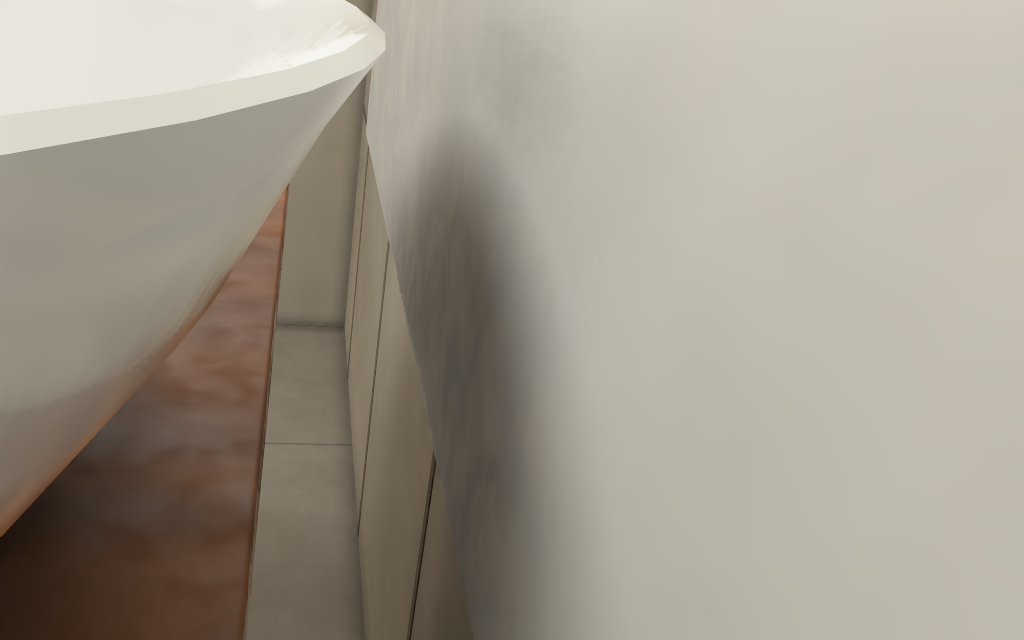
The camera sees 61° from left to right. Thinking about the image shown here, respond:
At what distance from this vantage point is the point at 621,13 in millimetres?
164

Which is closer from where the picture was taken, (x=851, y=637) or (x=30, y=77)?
(x=851, y=637)

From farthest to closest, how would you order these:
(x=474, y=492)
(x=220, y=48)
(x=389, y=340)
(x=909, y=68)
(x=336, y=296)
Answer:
(x=336, y=296), (x=389, y=340), (x=220, y=48), (x=474, y=492), (x=909, y=68)

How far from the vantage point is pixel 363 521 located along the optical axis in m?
1.511

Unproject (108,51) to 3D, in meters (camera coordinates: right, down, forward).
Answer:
(-0.171, -0.114, 0.369)

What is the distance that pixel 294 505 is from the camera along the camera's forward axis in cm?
164.5

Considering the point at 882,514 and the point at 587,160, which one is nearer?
the point at 882,514

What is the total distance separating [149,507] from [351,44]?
177 millimetres

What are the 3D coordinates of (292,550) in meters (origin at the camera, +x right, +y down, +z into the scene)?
(-0.387, 0.406, 1.531)

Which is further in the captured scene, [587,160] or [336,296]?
[336,296]

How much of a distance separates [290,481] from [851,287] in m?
1.717

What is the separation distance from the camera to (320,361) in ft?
7.144

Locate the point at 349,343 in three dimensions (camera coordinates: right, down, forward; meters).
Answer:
(-0.400, 0.058, 2.138)

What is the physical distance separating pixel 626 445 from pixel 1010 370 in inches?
3.27

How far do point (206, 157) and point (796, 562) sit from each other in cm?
10.0

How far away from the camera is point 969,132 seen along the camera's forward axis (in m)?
0.077

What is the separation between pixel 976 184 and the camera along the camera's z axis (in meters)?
0.076

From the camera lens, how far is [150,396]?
1.141ft

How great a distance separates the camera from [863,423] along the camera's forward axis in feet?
0.290

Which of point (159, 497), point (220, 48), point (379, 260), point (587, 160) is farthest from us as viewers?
point (379, 260)

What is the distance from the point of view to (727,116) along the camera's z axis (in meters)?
0.121

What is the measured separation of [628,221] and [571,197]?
35 millimetres

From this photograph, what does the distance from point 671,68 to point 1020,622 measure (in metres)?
0.098
